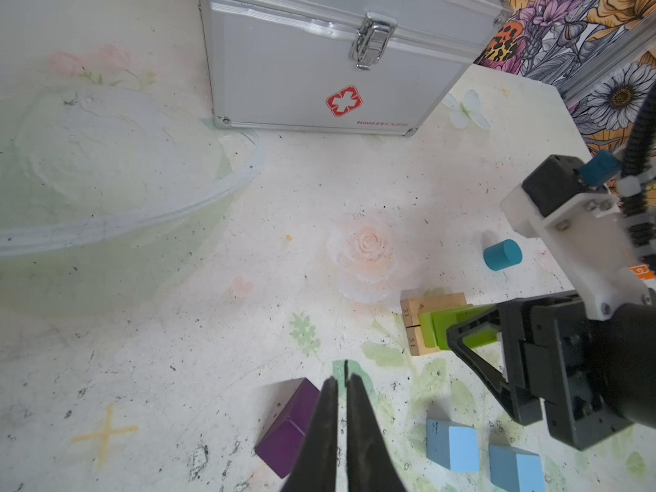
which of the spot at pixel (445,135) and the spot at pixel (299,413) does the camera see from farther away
the spot at pixel (445,135)
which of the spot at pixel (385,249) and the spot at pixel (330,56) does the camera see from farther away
the spot at pixel (385,249)
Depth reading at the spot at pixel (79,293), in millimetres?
208 mm
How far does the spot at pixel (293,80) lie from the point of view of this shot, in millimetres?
249 mm
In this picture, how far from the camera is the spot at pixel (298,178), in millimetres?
295 mm
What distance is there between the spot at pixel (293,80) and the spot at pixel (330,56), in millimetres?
38 mm
